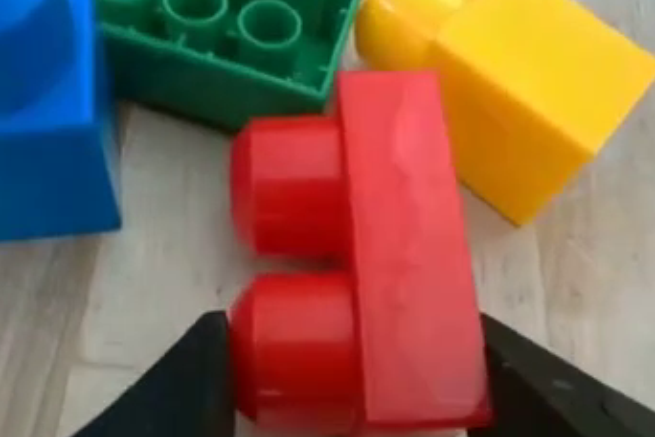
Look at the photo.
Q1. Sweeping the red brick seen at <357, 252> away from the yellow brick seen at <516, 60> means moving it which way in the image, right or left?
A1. left

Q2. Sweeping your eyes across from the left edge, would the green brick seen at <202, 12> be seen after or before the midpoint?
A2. before

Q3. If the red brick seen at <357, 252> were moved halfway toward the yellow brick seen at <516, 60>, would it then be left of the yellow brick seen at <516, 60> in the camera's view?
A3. yes

